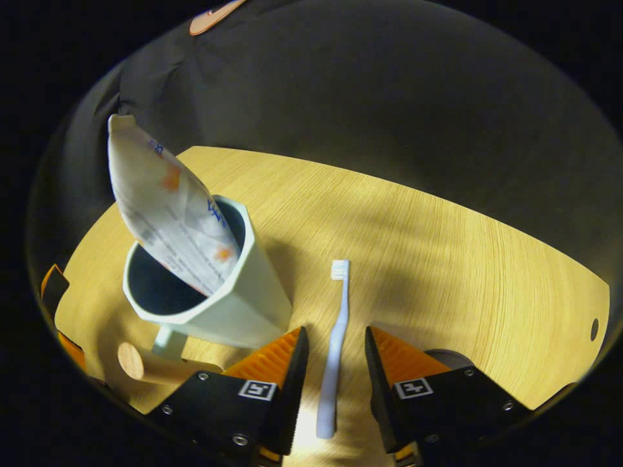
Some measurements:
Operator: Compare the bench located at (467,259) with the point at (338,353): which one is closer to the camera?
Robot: the point at (338,353)
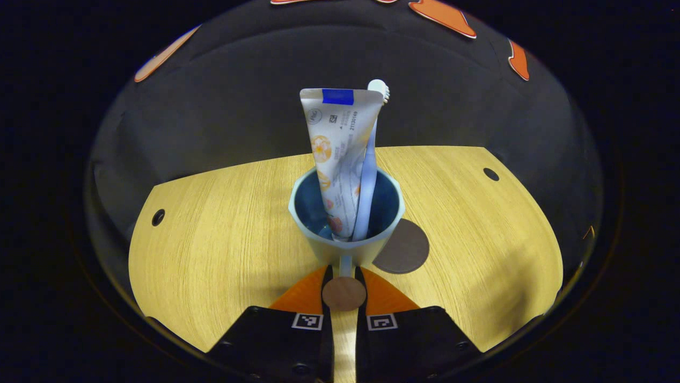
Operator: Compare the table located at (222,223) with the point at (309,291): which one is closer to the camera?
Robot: the point at (309,291)
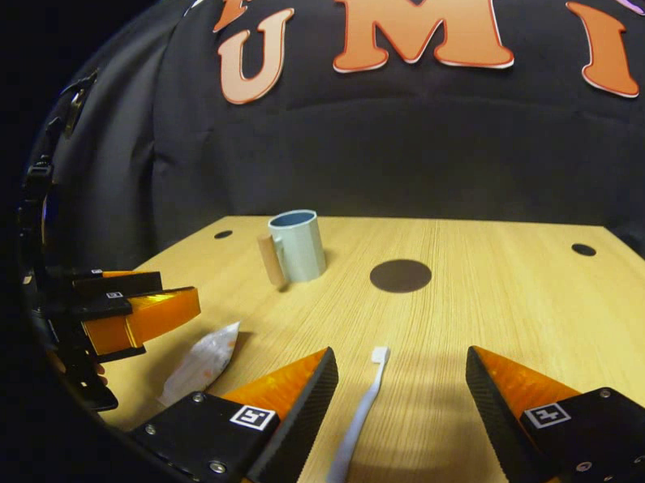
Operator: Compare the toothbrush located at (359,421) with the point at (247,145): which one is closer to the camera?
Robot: the toothbrush located at (359,421)
